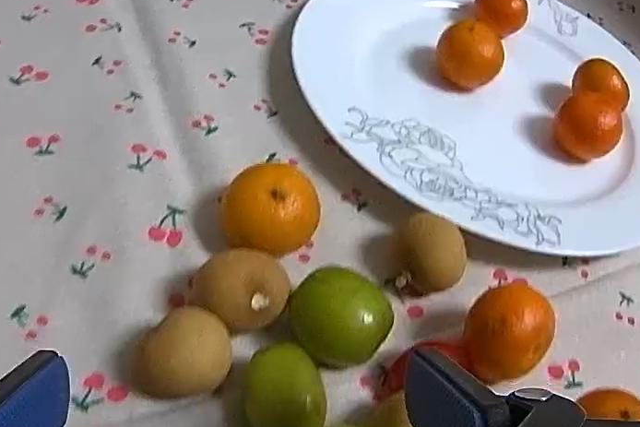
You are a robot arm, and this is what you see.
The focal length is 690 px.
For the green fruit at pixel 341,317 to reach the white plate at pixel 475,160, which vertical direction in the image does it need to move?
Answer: up
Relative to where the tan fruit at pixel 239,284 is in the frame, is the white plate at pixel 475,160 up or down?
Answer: up
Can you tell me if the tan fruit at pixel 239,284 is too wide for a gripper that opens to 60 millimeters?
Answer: no
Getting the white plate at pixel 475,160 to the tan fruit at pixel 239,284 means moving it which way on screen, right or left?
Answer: left
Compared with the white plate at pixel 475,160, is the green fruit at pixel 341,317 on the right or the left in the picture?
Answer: left
